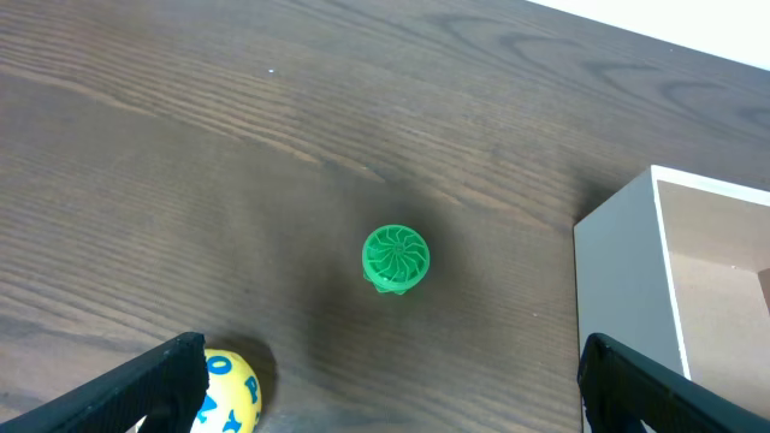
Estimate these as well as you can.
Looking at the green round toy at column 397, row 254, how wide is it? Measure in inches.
2.0 in
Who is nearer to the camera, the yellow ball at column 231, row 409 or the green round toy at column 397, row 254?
the yellow ball
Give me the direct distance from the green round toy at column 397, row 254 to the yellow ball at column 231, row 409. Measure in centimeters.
14.7 cm
